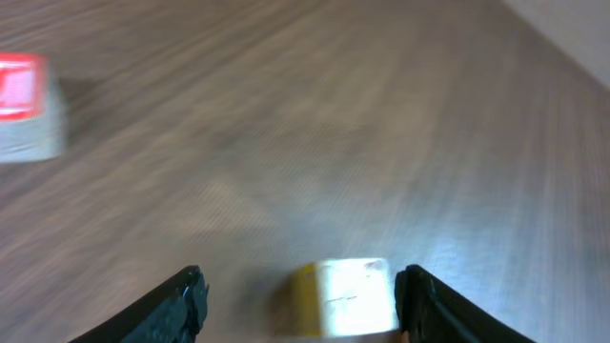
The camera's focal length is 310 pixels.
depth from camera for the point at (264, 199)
Close to 6.4 inches.

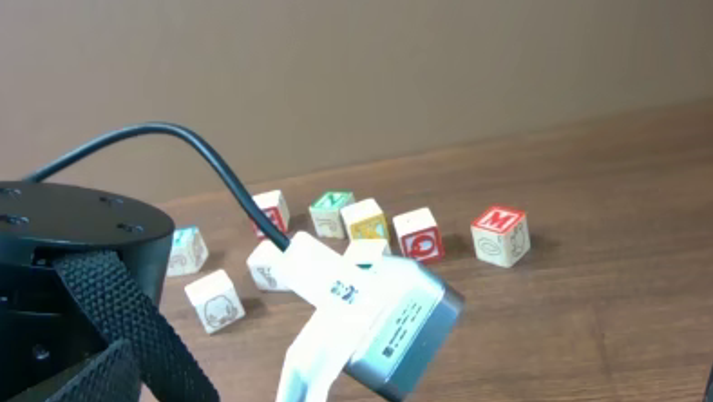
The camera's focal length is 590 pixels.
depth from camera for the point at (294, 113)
Close to 25.1 inches.

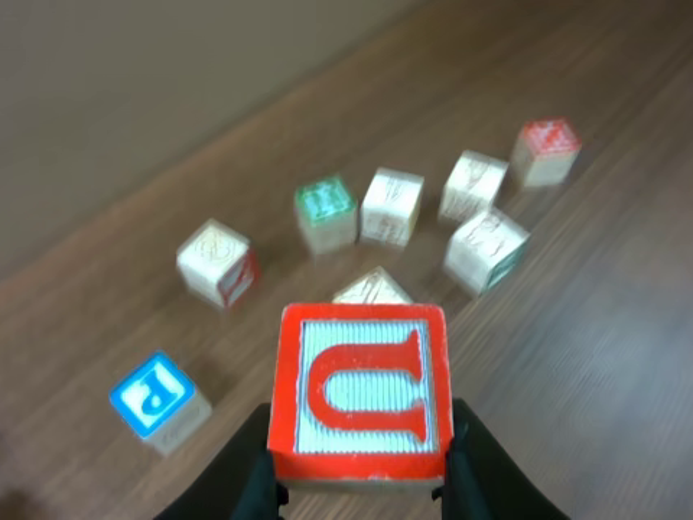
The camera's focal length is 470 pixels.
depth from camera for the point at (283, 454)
Close to 2.9 inches.

